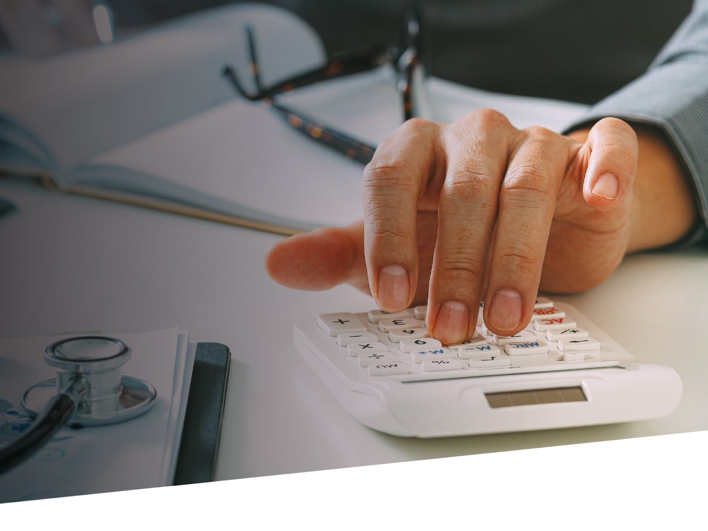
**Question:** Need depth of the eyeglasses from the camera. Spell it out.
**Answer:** Nineteen inches.

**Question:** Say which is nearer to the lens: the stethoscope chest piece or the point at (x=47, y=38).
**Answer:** The stethoscope chest piece.

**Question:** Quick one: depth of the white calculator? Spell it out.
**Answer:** Eleven inches.

